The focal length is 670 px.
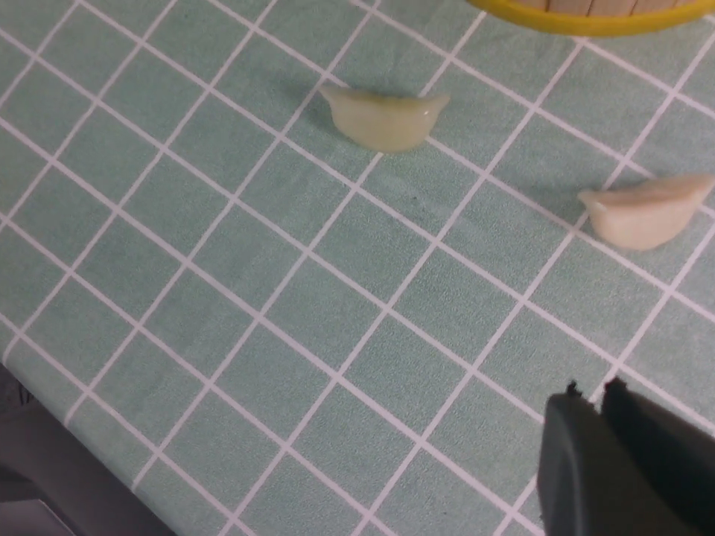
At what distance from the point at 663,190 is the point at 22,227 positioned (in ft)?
1.051

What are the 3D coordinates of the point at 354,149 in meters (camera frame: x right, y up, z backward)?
(-0.002, 0.060, -0.343)

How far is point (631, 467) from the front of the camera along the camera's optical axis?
0.287ft

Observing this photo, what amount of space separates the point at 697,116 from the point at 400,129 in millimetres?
138

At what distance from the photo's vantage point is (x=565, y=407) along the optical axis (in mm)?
104

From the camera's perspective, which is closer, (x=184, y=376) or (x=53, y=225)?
(x=184, y=376)

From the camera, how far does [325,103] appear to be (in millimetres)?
350

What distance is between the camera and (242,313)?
0.334m

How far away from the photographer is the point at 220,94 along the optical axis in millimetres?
359

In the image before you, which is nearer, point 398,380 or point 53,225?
point 398,380

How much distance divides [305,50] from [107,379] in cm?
19.8

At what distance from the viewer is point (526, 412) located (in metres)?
0.307

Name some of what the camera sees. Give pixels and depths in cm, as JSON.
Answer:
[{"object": "bench", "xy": [281, 372], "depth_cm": 32.5}]

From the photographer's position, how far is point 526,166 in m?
0.330

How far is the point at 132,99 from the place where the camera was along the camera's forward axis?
366mm

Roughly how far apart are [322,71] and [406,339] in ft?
0.478

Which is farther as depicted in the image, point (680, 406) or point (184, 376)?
point (184, 376)

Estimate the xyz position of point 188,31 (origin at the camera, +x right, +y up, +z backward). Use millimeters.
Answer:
(-92, 129, -369)
